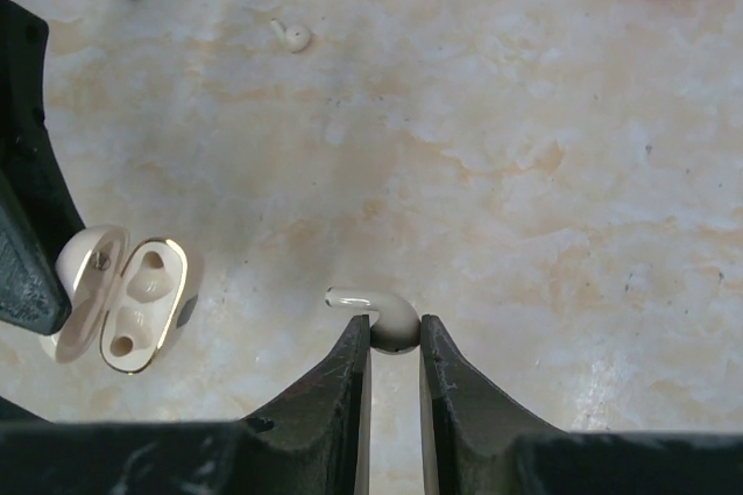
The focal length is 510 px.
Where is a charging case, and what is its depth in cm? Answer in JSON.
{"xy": [133, 290], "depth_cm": 18.5}
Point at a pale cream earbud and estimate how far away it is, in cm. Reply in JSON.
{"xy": [294, 36], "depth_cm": 32.7}
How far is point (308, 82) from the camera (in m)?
0.33
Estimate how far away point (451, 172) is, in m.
0.31
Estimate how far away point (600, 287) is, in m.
0.29
